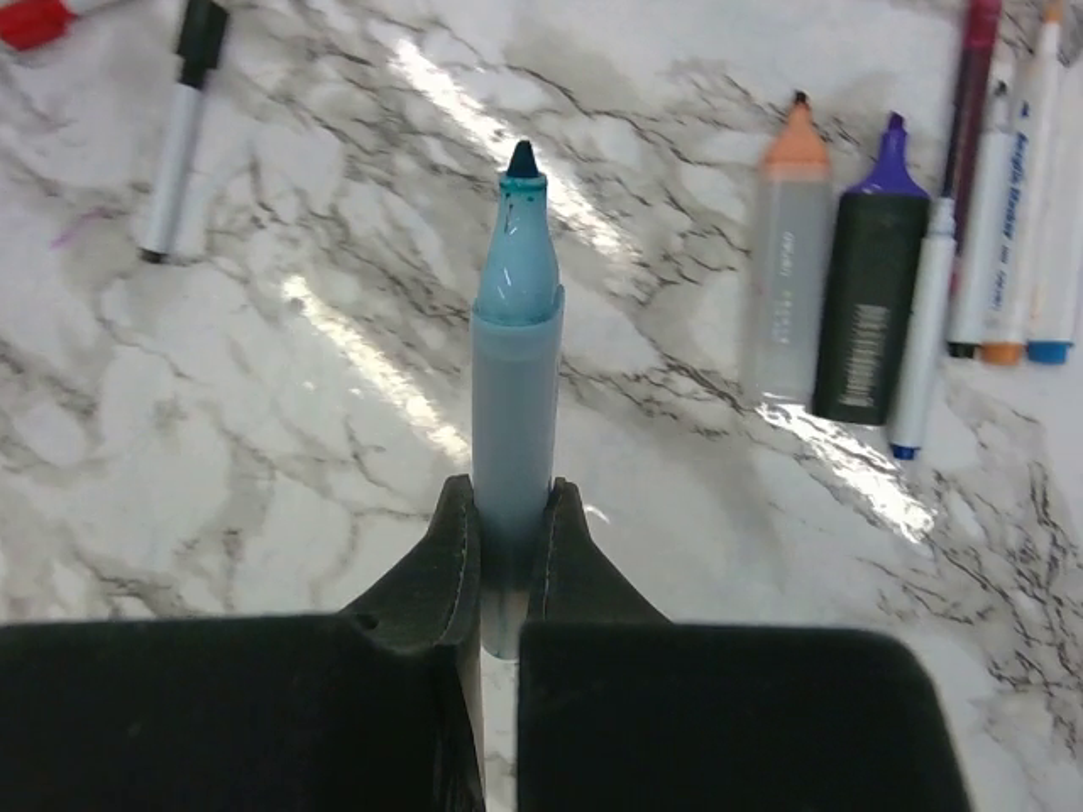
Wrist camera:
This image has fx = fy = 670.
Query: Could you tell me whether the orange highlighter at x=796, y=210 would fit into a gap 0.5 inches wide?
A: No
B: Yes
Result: A
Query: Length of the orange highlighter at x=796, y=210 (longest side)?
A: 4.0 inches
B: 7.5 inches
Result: A
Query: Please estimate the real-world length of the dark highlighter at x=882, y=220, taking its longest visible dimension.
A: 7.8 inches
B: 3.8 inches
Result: B
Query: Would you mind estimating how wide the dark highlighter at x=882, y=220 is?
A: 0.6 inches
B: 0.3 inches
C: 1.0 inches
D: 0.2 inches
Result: C
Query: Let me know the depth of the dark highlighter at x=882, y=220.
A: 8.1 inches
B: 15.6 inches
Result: A
